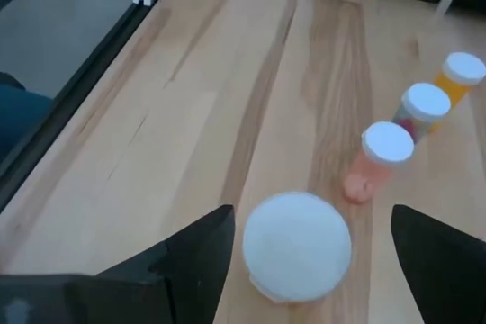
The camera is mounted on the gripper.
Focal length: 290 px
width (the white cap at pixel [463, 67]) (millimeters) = 26
